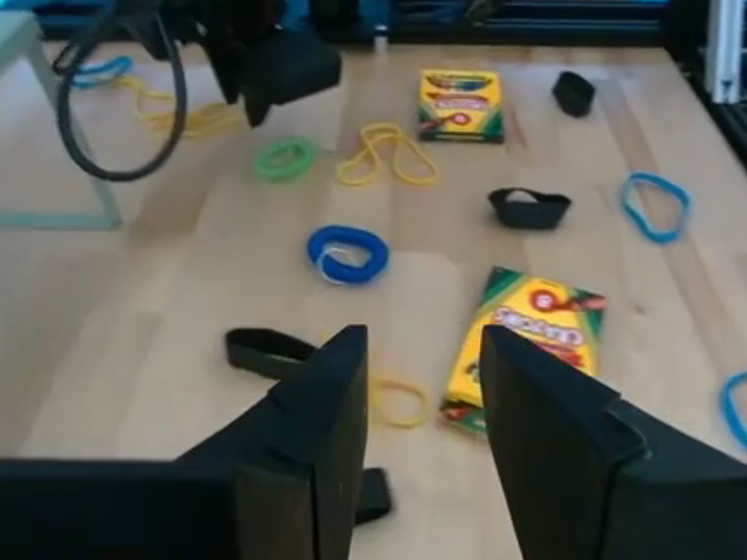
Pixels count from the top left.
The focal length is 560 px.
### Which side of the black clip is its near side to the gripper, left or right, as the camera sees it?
left

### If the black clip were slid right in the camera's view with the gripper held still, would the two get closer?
no

